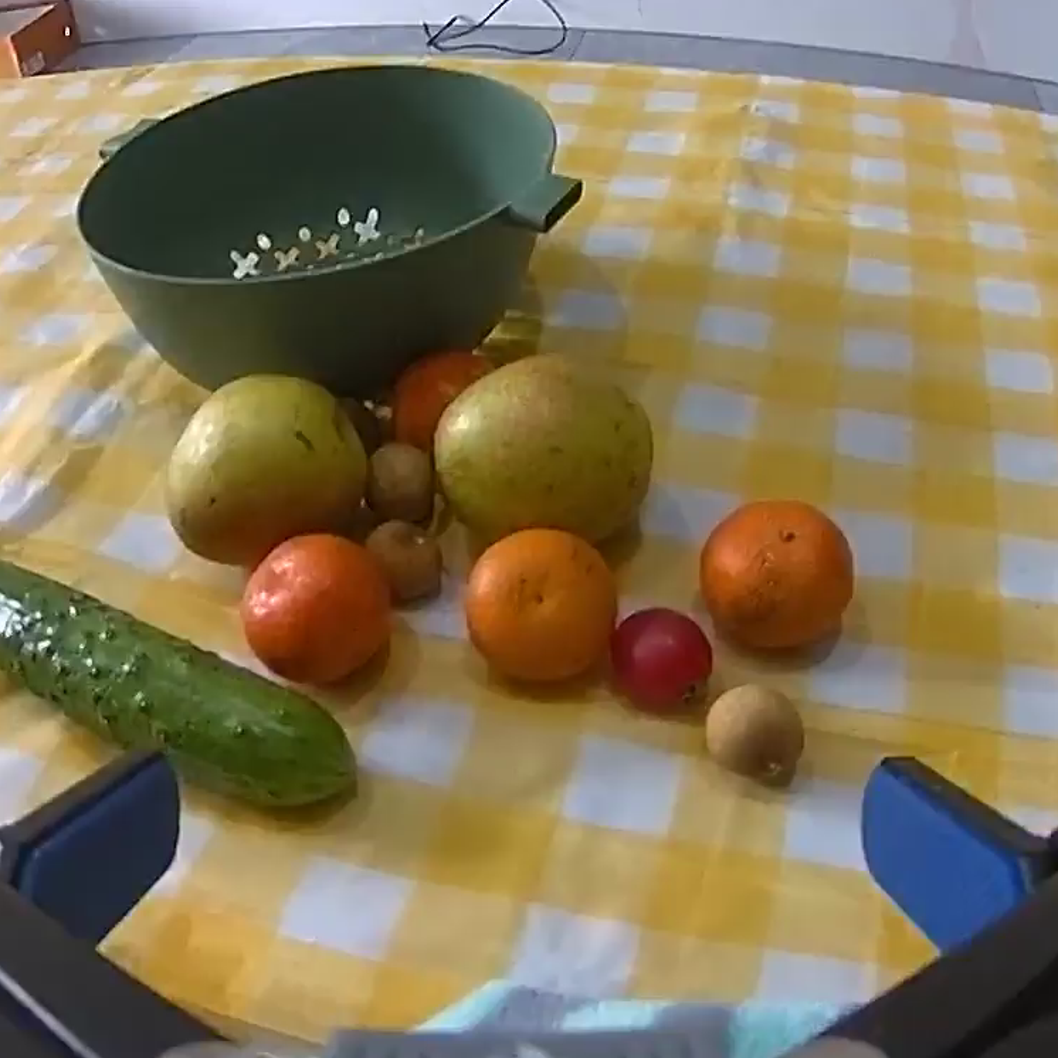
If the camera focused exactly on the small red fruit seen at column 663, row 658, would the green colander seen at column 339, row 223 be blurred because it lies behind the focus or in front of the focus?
behind the focus
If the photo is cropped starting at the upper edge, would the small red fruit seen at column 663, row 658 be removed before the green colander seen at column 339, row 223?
no
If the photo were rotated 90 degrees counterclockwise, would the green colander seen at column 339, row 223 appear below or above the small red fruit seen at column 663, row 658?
below
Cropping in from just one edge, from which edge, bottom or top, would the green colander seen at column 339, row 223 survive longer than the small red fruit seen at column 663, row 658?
bottom
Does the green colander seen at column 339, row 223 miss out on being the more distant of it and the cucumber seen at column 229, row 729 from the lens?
no
